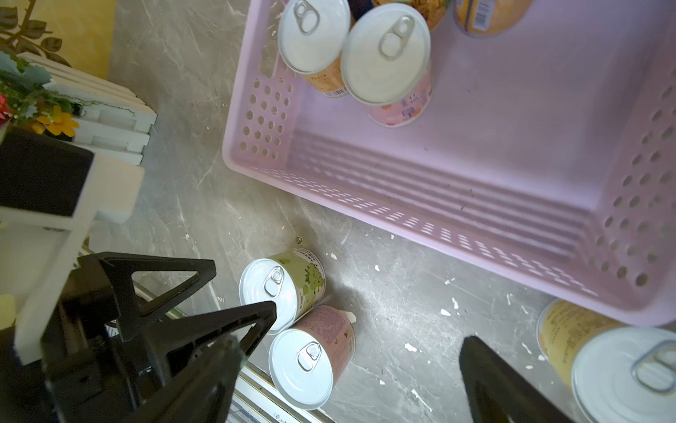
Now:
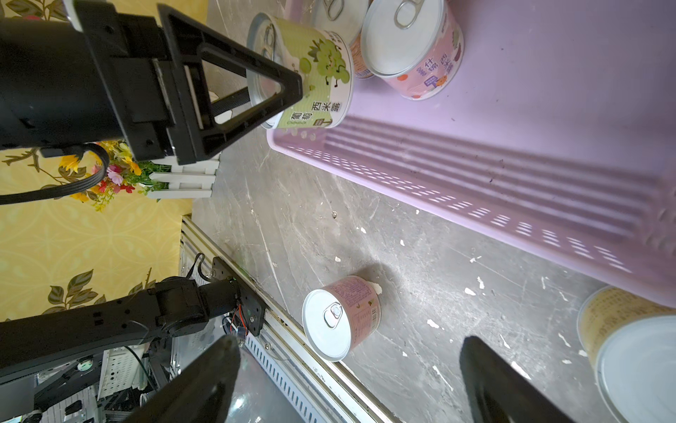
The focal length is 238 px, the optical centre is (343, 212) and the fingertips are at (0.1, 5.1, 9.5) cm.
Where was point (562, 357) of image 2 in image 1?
[526, 363]
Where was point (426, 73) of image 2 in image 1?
[407, 105]
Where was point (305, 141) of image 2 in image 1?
[265, 160]
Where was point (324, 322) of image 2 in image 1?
[298, 366]
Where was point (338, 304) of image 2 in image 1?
[316, 344]
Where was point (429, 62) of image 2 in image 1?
[413, 95]
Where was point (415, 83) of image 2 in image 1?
[395, 113]
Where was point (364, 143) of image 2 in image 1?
[335, 165]
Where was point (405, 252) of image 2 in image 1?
[381, 277]
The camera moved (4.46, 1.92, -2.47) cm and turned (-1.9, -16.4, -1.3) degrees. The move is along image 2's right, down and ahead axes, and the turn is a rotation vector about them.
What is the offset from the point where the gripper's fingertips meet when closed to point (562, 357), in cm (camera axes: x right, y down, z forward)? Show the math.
In image 1: (526, 363)
Lens distortion: small
Corrected for the turn = (526, 363) rotated by (1.9, 16.4, 1.3) degrees = (657, 407)
Shift in x = 657 − 562 = 95 px
Pixels from centre = 657 − 343 = 314 px
Depth = (focal length × move right − pixels from centre × move ahead) / shift = (238 × 4.46 − 314 × (-2.47)) / 95 = (1061.48 − (-775.58)) / 95 = 1837.06 / 95 = 19.3 cm
Right of the camera ≈ 17.8 cm
Down from the camera ≈ 11.0 cm
Offset = (right, down, depth) − fingertips = (17.8, 11.0, 19.3) − (0.1, 5.1, 9.5) = (17.7, 5.9, 9.8) cm
Between the fingers? no
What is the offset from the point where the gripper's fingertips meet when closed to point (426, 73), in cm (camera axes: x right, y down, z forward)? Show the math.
In image 1: (407, 105)
Lens distortion: small
Corrected for the turn = (407, 105) rotated by (1.9, 16.4, 1.3) degrees = (494, 83)
Shift in x = 494 − 426 = 68 px
Pixels from centre = 494 − 343 = 151 px
Depth = (focal length × move right − pixels from centre × move ahead) / shift = (238 × 4.46 − 151 × (-2.47)) / 68 = (1061.48 − (-372.97)) / 68 = 1434.45 / 68 = 21.1 cm
Right of the camera ≈ 7.3 cm
Down from the camera ≈ -11.5 cm
Offset = (right, down, depth) − fingertips = (7.3, -11.5, 21.1) − (0.1, 5.1, 9.5) = (7.2, -16.6, 11.6) cm
Between the fingers? no
